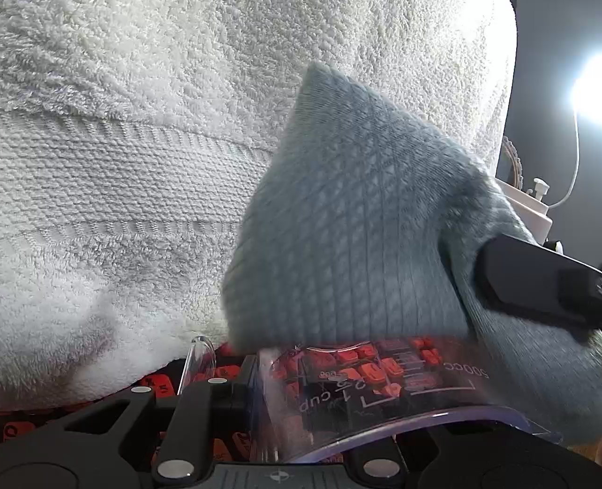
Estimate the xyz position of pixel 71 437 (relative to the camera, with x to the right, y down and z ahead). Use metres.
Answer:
(-0.051, 0.042, 0.057)

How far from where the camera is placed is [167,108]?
0.123 metres

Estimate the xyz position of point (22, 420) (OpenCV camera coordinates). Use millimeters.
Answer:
(-120, 72, 100)

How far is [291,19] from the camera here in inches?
5.58

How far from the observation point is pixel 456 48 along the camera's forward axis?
224 millimetres

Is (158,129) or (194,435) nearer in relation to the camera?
(194,435)

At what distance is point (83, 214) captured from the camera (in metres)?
0.112

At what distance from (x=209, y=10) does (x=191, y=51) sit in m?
0.022

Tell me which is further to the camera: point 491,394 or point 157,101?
point 157,101

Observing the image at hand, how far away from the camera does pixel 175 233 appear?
0.146 meters

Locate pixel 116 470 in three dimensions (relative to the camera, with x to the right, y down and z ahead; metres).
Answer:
(-0.036, 0.043, 0.051)

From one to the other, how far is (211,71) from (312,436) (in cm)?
13.8

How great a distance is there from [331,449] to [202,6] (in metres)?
0.160

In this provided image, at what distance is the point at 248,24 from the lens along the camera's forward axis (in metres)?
0.133

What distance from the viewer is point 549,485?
1.67 inches

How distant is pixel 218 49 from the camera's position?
0.426 feet

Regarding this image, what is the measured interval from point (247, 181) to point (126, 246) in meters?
0.065

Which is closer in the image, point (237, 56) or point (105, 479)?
point (105, 479)

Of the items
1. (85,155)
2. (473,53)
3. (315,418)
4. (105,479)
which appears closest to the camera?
(105,479)

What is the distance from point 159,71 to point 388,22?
135 mm

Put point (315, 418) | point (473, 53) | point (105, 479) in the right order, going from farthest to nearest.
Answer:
1. point (473, 53)
2. point (315, 418)
3. point (105, 479)

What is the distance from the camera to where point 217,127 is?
145 mm

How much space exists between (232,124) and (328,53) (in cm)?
6.4
